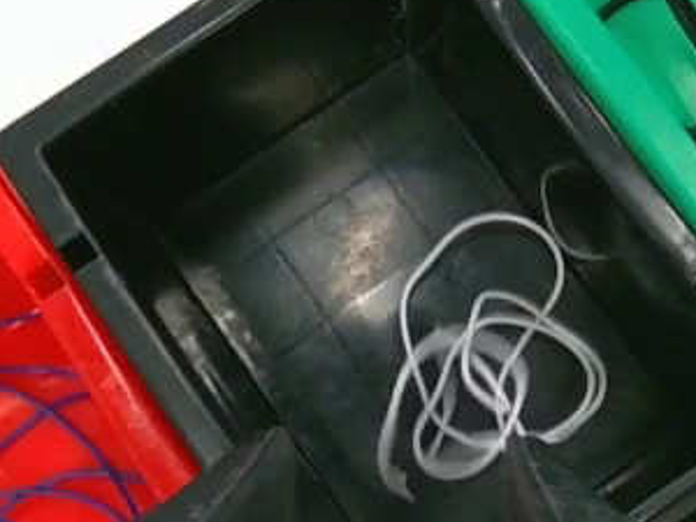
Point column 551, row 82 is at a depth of twenty-one centimetres.
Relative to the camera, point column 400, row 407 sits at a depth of twenty-seven centimetres.
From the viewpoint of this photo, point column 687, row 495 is twenty-one centimetres away.
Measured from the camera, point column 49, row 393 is twenty-eight centimetres away.
